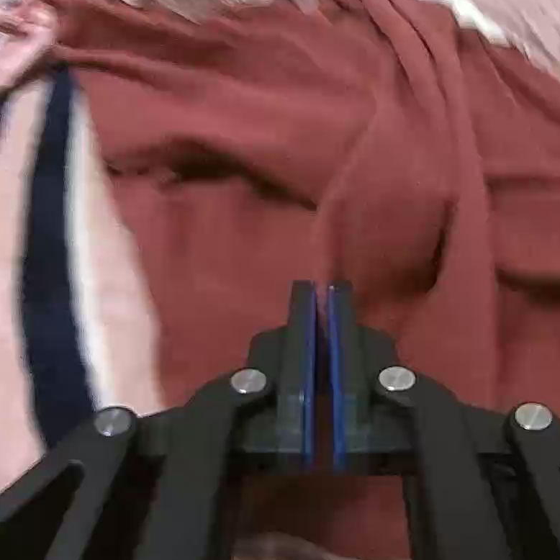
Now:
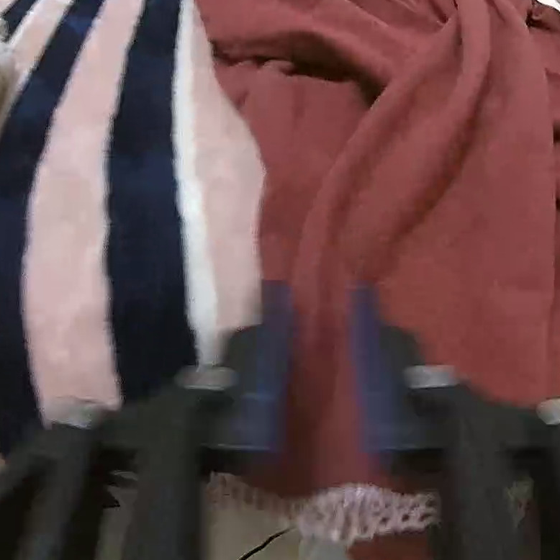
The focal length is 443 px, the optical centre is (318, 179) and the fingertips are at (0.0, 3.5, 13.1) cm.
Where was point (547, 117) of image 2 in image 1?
[478, 175]
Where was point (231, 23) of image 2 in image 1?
[114, 133]
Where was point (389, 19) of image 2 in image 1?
[286, 89]
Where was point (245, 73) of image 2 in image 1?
[132, 189]
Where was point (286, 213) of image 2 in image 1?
[182, 354]
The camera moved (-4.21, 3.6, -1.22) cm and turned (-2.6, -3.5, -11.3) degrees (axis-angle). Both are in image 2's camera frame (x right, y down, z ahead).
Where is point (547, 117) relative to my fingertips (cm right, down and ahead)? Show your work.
Same point in image 1: (478, 175)
Lens distortion: too large to triangulate
Estimated depth ≈ 20.1 cm
Right of the camera ≈ 11.6 cm
Down from the camera ≈ -3.1 cm
From the fingertips = (right, down, depth) - fingertips = (11.6, -3.1, 20.1) - (0.0, 3.5, 13.1) = (11.6, -6.6, 7.0) cm
Between the fingers? no
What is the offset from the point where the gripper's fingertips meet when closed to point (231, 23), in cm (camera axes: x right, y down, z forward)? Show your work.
Same point in image 1: (114, 133)
Lens distortion: too large to triangulate
Estimated depth ≈ 25.0 cm
Right of the camera ≈ -5.2 cm
Down from the camera ≈ -9.4 cm
From the fingertips = (right, down, depth) - fingertips = (-5.2, -9.4, 25.0) - (0.0, 3.5, 13.1) = (-5.2, -12.9, 11.9) cm
Between the fingers? no
